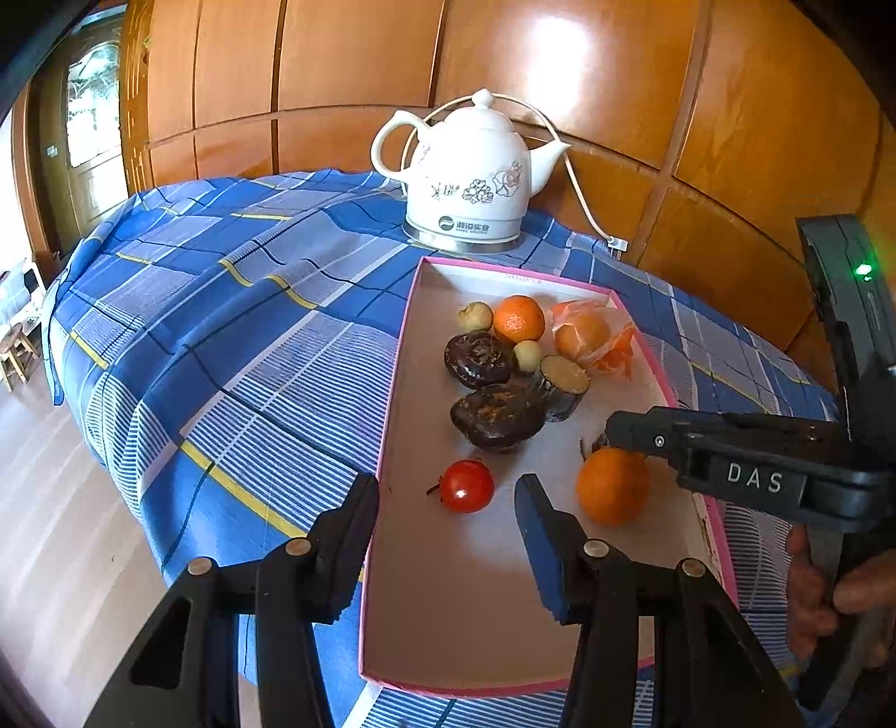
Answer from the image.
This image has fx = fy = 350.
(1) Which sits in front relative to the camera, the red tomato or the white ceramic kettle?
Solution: the red tomato
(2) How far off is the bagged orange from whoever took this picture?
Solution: 217 mm
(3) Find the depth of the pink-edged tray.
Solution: 129 mm
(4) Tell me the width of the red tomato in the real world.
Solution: 26 mm
